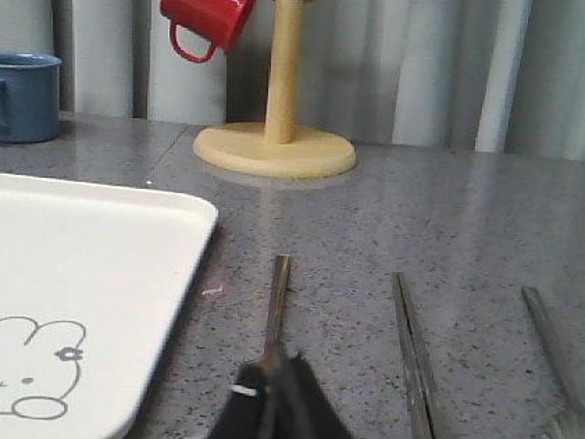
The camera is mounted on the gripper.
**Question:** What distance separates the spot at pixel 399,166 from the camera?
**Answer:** Roughly 0.637 metres

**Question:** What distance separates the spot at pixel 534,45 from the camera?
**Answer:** Roughly 0.682 metres

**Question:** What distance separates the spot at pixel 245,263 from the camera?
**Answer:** Roughly 0.402 metres

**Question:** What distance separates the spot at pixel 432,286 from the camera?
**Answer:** Roughly 0.397 metres

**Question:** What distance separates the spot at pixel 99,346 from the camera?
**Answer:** Roughly 0.299 metres

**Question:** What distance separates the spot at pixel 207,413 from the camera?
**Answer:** Roughly 0.267 metres

